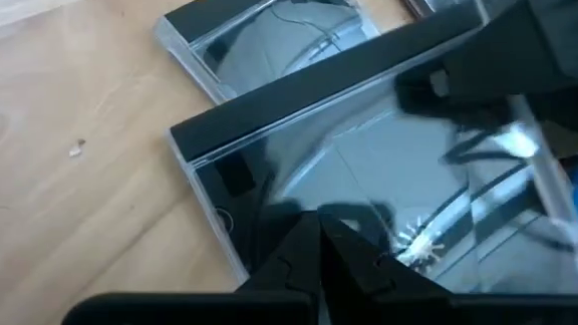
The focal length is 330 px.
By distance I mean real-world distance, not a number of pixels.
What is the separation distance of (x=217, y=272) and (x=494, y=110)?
12.2 cm

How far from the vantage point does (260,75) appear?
119mm

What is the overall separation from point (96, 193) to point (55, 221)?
0.42 inches

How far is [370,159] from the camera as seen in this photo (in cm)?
11.9

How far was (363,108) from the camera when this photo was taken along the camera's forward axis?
0.118m

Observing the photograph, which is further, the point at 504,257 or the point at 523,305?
the point at 504,257

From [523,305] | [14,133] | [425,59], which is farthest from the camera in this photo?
[425,59]

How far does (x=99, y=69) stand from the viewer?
90mm

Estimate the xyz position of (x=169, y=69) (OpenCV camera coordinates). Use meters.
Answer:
(-0.037, -0.029, 0.102)

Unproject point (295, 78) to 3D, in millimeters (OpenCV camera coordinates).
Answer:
(2, -28, 112)

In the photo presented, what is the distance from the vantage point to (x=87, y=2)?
0.305 feet

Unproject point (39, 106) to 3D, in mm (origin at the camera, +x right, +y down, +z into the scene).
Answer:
(-61, -14, 79)

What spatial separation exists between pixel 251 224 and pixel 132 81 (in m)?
0.054

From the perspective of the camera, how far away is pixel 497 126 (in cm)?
13.3

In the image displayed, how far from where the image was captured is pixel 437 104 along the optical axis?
0.126m

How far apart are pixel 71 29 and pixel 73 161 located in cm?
3.7

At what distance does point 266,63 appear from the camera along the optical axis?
0.122 meters

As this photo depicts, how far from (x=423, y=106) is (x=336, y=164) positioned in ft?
0.137

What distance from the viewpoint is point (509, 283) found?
129 mm

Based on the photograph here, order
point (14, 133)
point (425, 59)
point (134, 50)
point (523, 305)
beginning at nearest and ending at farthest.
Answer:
point (523, 305) < point (14, 133) < point (134, 50) < point (425, 59)

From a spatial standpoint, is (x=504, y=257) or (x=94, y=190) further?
(x=504, y=257)
